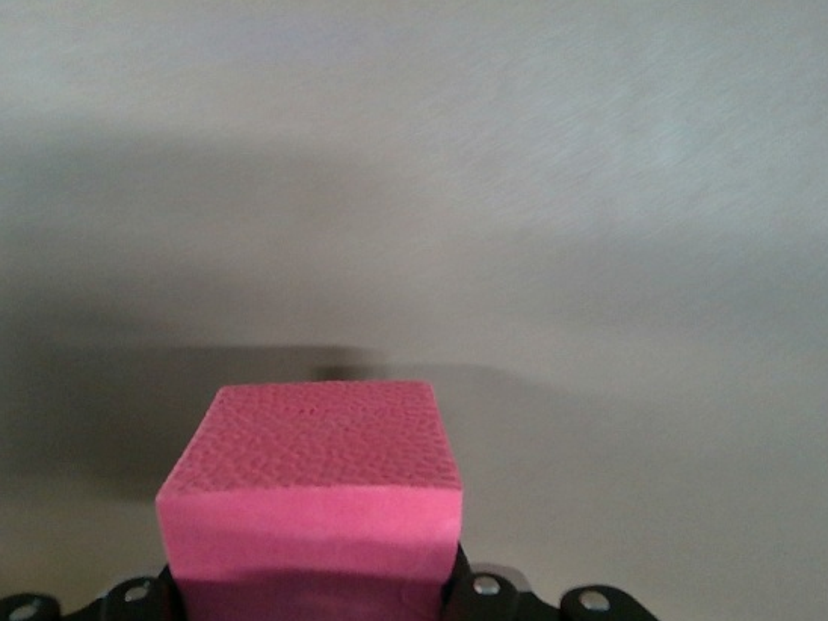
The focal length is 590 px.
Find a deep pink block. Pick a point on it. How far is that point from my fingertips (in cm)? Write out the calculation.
Where the fingertips would meet: pixel (326, 528), depth ≈ 16.4 cm
Deep pink block: pixel (308, 505), depth ≈ 10.8 cm
Ahead = object depth - fingertip depth = 10.8 - 16.4 = -5.6 cm
Right of the fingertips ≈ 0.0 cm
Down from the fingertips ≈ -2.5 cm
Distance = sqrt(ahead^2 + right^2 + down^2) = sqrt((-5.6)^2 + 0.0^2 + (-2.5)^2) = 6.1 cm
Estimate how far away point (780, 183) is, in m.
0.191
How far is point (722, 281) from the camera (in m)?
0.199
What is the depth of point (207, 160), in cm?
19.2
